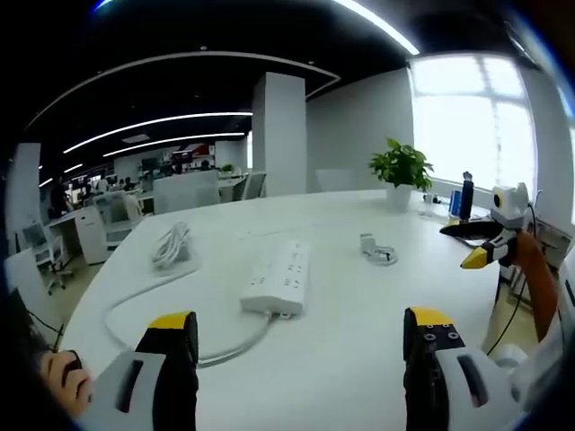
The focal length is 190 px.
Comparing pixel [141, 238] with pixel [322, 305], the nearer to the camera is pixel [322, 305].
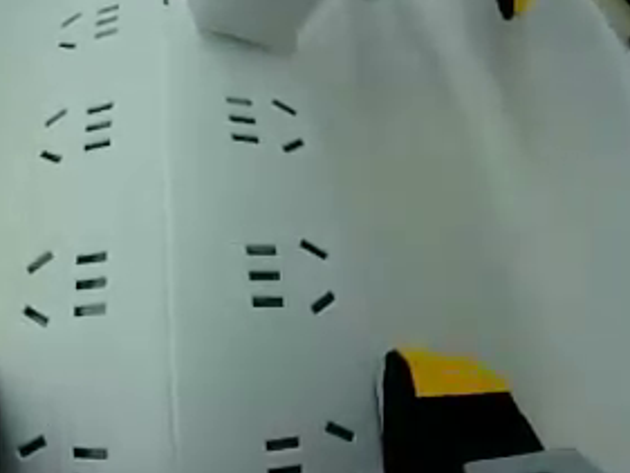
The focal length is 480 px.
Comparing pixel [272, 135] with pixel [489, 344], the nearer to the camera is pixel [272, 135].
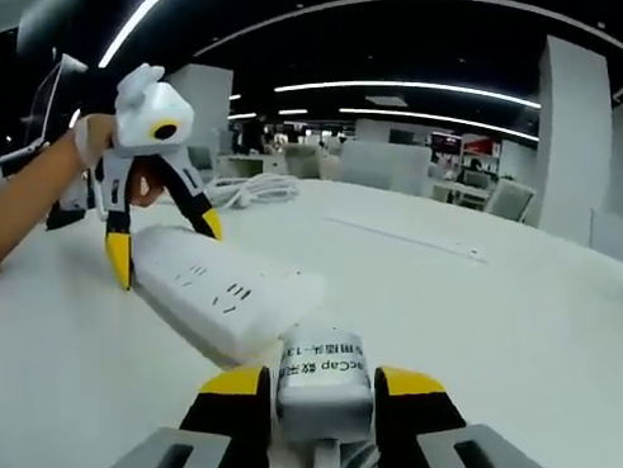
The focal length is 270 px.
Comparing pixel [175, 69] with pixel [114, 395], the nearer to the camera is pixel [114, 395].
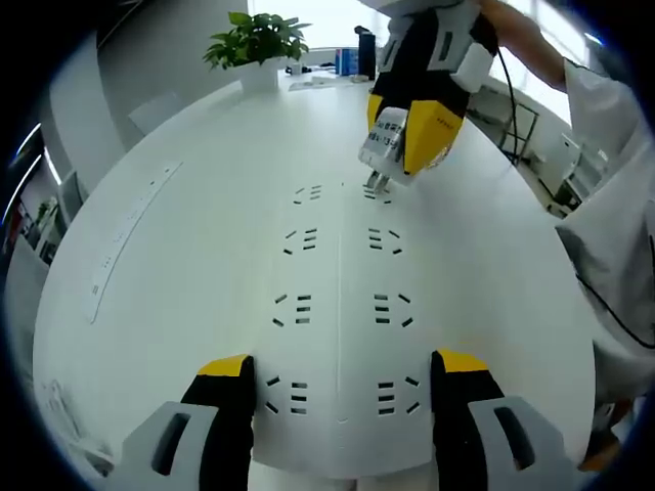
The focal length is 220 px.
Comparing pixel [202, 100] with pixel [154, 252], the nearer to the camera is pixel [154, 252].
